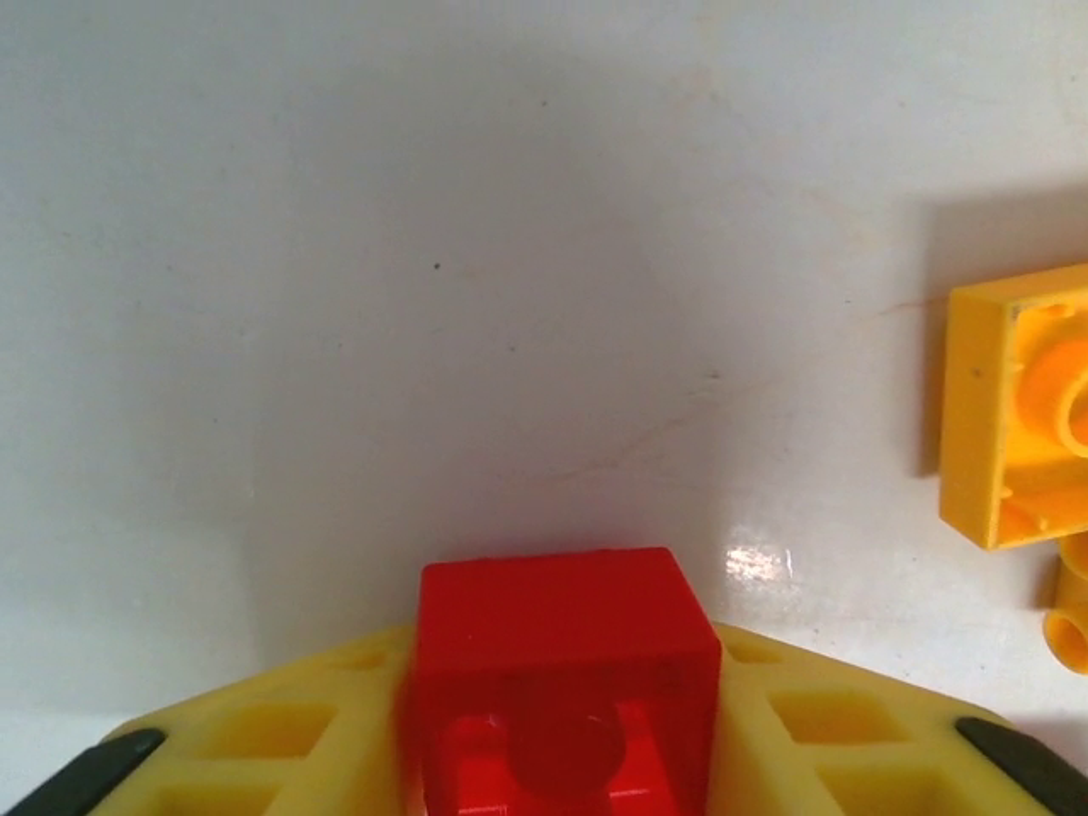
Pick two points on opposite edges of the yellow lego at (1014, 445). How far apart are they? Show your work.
Real size: about 3.3 cm
Opposite edges: (1014, 277), (1014, 544)
Apparent size = 544 - 277 = 267 px
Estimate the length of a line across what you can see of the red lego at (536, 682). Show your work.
Real size: about 3.2 cm
Opposite edges: (413, 682), (718, 682)
Apparent size = 718 - 413 = 305 px
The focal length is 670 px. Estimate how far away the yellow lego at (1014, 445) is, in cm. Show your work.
Depth = focal length * real size / apparent size = 670 * 3.3 / 267 = 8.3 cm
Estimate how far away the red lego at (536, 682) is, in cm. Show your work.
Depth = focal length * real size / apparent size = 670 * 3.2 / 305 = 7.0 cm
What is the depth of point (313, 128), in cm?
7.0
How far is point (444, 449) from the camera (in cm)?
8.4
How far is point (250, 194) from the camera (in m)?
0.071
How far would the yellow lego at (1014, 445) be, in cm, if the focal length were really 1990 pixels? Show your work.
Depth = focal length * real size / apparent size = 1990 * 3.3 / 267 = 24.6 cm
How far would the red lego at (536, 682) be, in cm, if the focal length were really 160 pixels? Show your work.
Depth = focal length * real size / apparent size = 160 * 3.2 / 305 = 1.7 cm
